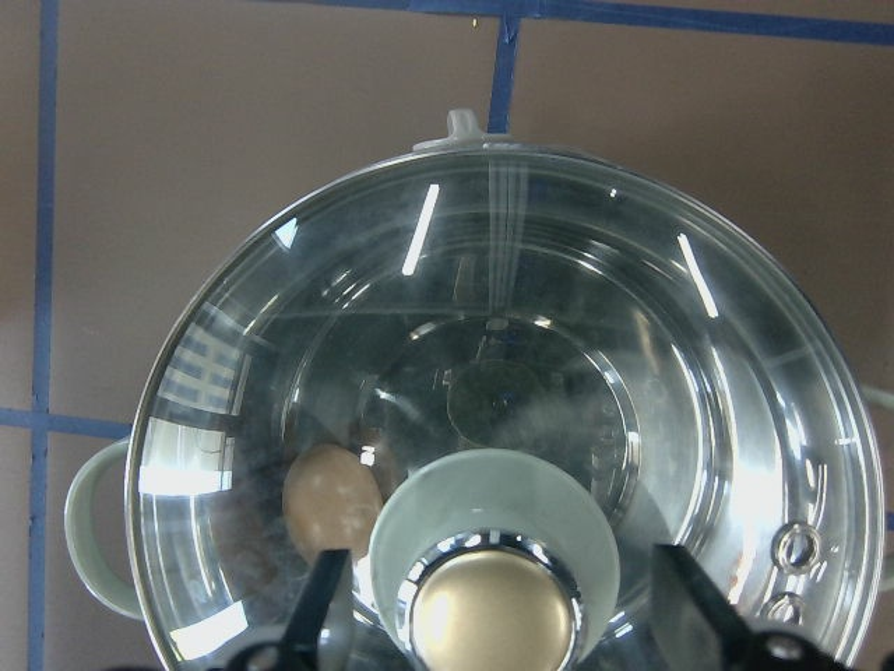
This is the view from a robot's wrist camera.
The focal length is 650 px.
What's the distance to the egg at (330, 492) from the camera position? I need it in mm. Number only.

262

What's the lateral misalignment of the egg at (330, 492) relative to the jaws? I need it in mm. Number only. Use signs: + is left.

61

